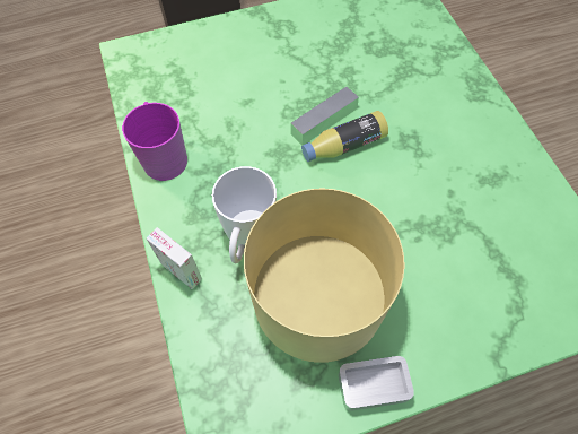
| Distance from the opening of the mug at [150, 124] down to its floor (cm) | 10.1 cm |
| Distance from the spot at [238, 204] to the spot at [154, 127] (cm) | 20.2 cm |
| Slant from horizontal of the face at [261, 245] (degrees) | 89° |
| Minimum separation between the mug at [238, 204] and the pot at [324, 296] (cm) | 0.9 cm |
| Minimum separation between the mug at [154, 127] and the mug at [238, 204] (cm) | 11.2 cm |
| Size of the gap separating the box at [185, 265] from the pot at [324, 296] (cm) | 8.0 cm |
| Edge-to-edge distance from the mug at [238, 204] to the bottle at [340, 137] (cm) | 11.2 cm |
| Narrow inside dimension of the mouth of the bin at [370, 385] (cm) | 4.2 cm |
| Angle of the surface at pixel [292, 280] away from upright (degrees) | 90° |
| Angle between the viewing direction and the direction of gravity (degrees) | 28° |
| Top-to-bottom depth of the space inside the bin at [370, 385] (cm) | 2.1 cm |
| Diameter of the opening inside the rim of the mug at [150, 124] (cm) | 8.5 cm |
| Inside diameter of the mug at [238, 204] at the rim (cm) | 8.7 cm |
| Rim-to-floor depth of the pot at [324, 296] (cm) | 14.0 cm |
